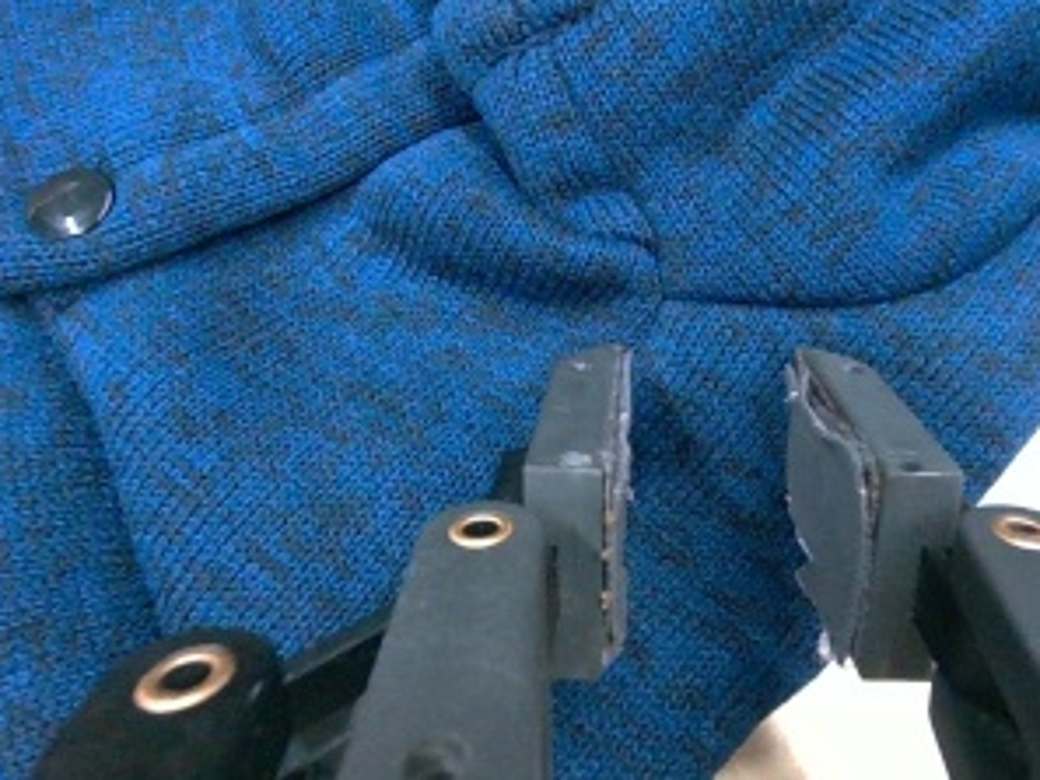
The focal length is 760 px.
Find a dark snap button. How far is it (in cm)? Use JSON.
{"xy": [68, 201], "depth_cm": 9.8}
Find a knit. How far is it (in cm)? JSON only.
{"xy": [425, 295], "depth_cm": 10.0}
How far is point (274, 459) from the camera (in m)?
0.09
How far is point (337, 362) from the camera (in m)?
0.10
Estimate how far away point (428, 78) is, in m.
0.11
